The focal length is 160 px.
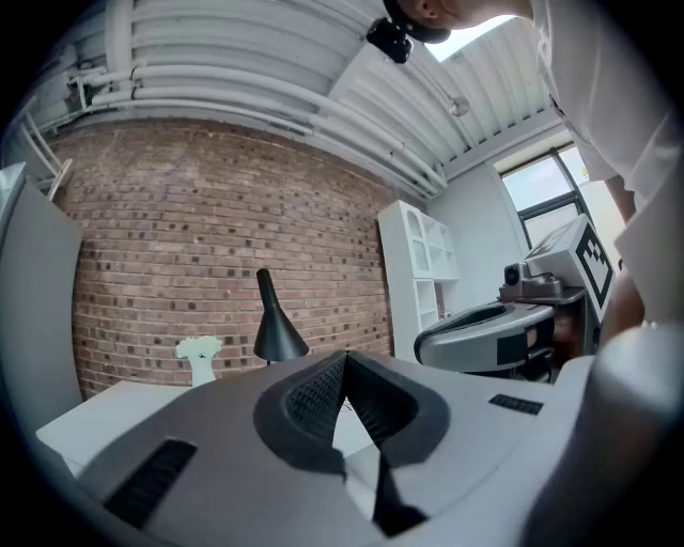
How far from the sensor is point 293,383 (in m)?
0.062

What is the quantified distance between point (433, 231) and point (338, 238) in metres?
1.130

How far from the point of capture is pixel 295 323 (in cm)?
89.8

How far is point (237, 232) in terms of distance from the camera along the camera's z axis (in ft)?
2.678

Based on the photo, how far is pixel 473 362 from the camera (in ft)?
0.275

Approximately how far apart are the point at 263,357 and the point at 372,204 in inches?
62.79

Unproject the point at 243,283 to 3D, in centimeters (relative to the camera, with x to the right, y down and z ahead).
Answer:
(-54.0, 6.5, 78.6)

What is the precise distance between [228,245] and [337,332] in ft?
2.800

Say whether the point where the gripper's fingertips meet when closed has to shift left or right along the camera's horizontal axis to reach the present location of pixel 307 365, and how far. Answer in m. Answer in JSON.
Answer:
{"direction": "left", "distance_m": 0.029}

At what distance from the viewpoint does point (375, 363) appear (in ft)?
0.301

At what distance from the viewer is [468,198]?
1.793m

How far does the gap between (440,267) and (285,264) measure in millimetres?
1483

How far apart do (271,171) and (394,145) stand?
1.212 metres

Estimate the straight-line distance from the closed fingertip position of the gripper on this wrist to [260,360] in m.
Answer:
0.885

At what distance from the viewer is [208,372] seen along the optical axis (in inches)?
14.82

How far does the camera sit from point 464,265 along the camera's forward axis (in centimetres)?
182.9

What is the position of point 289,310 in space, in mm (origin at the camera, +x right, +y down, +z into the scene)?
(-316, 226, 896)

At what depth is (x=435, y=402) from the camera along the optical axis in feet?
0.140

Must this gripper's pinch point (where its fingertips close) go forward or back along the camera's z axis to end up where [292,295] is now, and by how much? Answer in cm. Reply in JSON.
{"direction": "forward", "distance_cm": 81.5}

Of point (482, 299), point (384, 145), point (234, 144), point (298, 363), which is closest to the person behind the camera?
point (298, 363)

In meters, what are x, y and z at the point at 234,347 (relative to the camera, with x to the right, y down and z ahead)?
(-0.556, 0.390, 0.687)

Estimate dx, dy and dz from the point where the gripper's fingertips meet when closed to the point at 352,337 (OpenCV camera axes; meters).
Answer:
(0.052, 0.410, 0.980)

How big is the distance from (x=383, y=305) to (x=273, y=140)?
1685 mm

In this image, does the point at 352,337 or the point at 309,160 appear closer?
the point at 352,337

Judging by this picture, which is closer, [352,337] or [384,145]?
[352,337]

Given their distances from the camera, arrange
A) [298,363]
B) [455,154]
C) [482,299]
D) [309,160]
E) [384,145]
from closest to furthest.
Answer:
[298,363], [309,160], [384,145], [482,299], [455,154]

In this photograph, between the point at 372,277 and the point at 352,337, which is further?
the point at 372,277
